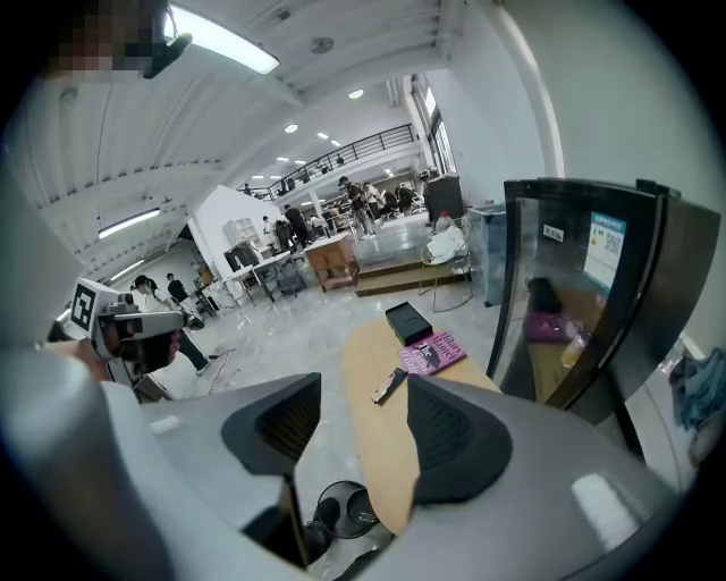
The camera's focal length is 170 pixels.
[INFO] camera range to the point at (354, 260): 252 centimeters
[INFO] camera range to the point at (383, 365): 69 centimeters
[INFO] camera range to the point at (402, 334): 72 centimeters
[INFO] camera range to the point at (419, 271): 202 centimeters
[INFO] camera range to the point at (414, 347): 68 centimeters
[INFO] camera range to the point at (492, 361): 60 centimeters
